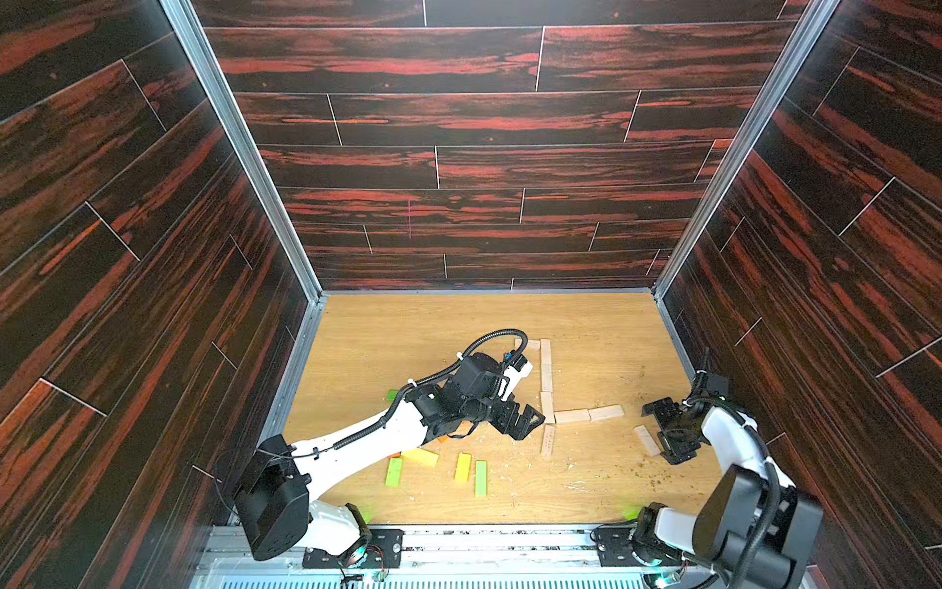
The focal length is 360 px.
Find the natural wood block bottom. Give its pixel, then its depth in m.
(548, 441), 0.883 m
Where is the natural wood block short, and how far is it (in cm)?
(563, 416), 91.0 cm
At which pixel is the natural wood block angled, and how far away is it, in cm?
(607, 412), 95.7 cm
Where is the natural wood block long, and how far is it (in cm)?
(545, 344), 106.6 cm
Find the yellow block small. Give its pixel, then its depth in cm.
(462, 474), 83.7 cm
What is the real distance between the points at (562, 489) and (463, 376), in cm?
44.1
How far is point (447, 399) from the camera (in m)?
0.606
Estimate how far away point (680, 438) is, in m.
0.733
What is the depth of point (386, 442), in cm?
49.5
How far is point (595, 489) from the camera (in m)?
0.829
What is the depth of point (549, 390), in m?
0.970
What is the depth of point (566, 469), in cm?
85.4
